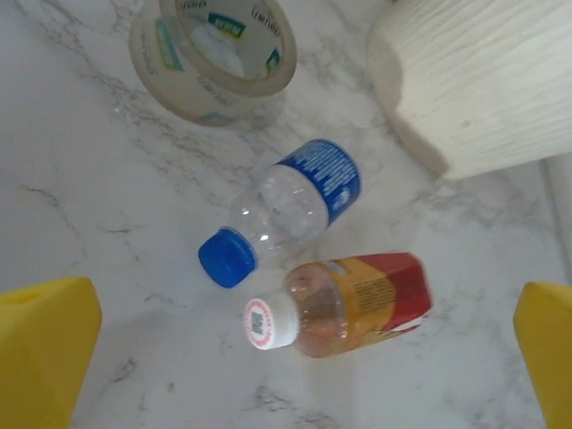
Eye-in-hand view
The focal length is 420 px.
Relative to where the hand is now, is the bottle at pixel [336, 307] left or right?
right
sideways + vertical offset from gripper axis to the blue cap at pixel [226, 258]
0.044 m left, then 0.079 m down
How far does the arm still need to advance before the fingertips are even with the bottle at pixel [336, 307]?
around 0.102 m
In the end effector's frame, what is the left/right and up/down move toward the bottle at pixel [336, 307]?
0.017 m right, then 0.113 m down
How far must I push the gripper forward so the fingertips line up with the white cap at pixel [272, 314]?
around 0.089 m
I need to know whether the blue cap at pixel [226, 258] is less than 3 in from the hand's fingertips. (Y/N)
N
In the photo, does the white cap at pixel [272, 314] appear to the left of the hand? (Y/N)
Y
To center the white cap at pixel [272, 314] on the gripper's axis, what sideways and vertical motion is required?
0.019 m left, then 0.105 m down
